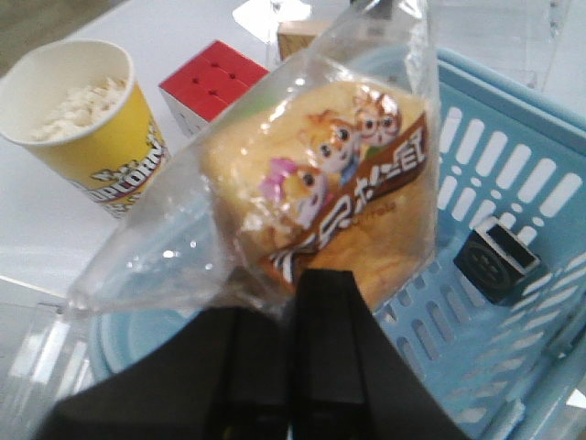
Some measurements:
Pixel [412, 56] appears at a camera distance of 0.13m.
Along the camera's viewing axis, pixel [268, 99] is 0.12m out.
The distance between the camera and the wooden block at pixel [298, 36] comes out to 0.51m.
Weighing the bread at pixel [311, 183] against the tissue at pixel [495, 263] for camera distance, the nearer is the bread.
Of the basket at pixel [512, 155] and the red cube at pixel [212, 82], the one nearer the lens is the basket.
Between pixel [487, 381] and pixel [235, 176], the one closer to the camera is pixel [235, 176].
Comparing pixel [516, 299] with pixel [112, 250], the object at greater depth is pixel [516, 299].
The z-distance from the camera to pixel [11, 123] is 0.37m.
